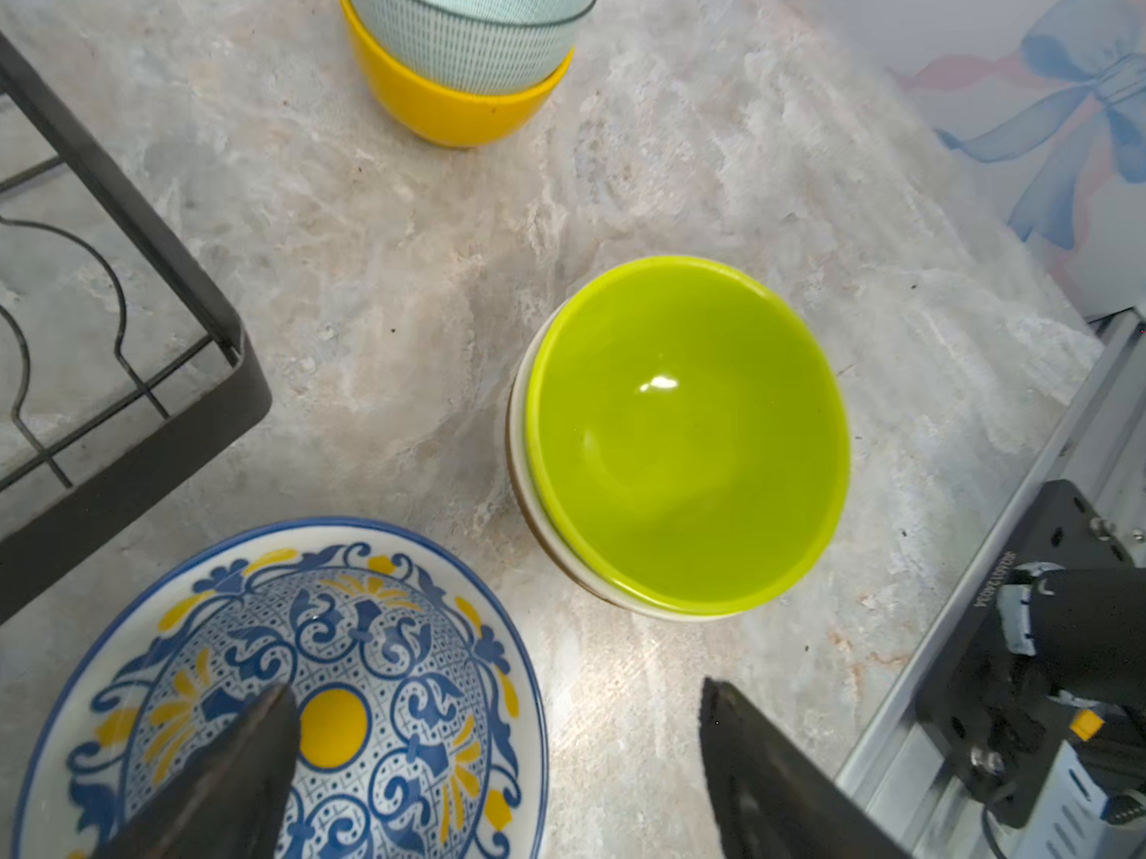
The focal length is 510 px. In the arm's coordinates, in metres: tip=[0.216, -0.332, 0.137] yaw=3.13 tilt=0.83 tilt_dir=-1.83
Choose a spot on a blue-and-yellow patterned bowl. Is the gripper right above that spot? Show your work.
Blue-and-yellow patterned bowl: at (335, 606)
Where the gripper would land: (446, 659)
Offset right in the picture ≈ -0.035 m
Offset up in the picture ≈ 0.015 m
Picture right, in the arm's axes = (cos(yaw), sin(yaw)) = (cos(3.13), sin(3.13)) = (-1.000, 0.012)
Picture up, in the arm's axes = (-sin(yaw), cos(yaw)) = (-0.012, -1.000)
Move = offset right × picture right + offset up × picture up = -0.035 × (-1.000, 0.012) + 0.015 × (-0.012, -1.000) = (0.035, -0.015) m
New position = tip + move = (0.216, -0.332) + (0.035, -0.015) = (0.251, -0.347) m
Length of the move = √(0.035² + (-0.015)²) = 0.038 m
Lined up (within 0.02 m)? 0.038 ≥ 0.02, so no
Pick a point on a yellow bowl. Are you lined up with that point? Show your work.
Yellow bowl: at (455, 119)
Where the gripper would land: (446, 659)
Offset right in the picture ≈ -0.003 m
Offset up in the picture ≈ 0.206 m
Picture right, in the arm's axes = (cos(yaw), sin(yaw)) = (cos(3.13), sin(3.13)) = (-1.000, 0.012)
Picture up, in the arm's axes = (-sin(yaw), cos(yaw)) = (-0.012, -1.000)
Move = offset right × picture right + offset up × picture up = -0.003 × (-1.000, 0.012) + 0.206 × (-0.012, -1.000) = (0.001, -0.206) m
New position = tip + move = (0.216, -0.332) + (0.001, -0.206) = (0.217, -0.538) m
Length of the move = √(0.001² + (-0.206)²) = 0.206 m
Lined up (within 0.02 m)? 0.206 ≥ 0.02, so no
